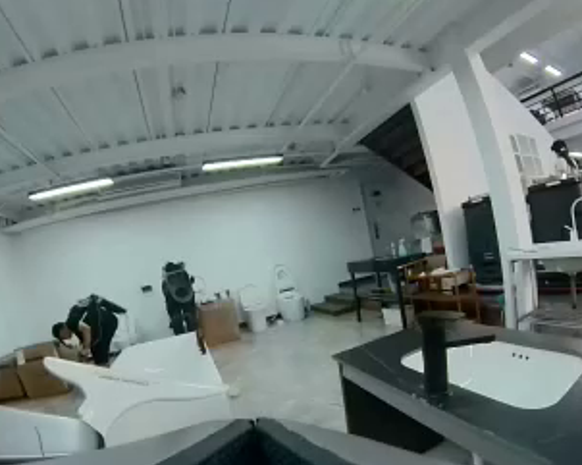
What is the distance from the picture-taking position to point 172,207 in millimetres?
4865

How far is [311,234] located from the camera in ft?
18.37

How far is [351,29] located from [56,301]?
5.59 metres

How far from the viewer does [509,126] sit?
340.8cm

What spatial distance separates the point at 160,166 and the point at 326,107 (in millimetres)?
2522

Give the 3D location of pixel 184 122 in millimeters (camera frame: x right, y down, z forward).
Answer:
(-1247, -1347, 3321)

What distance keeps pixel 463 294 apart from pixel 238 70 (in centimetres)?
302.0

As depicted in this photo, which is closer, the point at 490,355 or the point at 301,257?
the point at 490,355

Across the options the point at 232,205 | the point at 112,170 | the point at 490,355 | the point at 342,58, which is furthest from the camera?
the point at 232,205

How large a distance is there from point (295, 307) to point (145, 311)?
8.587 ft

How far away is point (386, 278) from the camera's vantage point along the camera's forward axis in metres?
4.58

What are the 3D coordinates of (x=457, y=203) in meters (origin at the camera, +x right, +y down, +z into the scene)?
(1.963, -0.378, 3.299)

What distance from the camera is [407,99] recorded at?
133.73 inches

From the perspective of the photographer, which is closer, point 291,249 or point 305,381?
point 305,381

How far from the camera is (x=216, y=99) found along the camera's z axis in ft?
9.99

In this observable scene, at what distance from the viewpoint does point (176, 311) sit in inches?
141.38

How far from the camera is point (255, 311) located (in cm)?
461.4
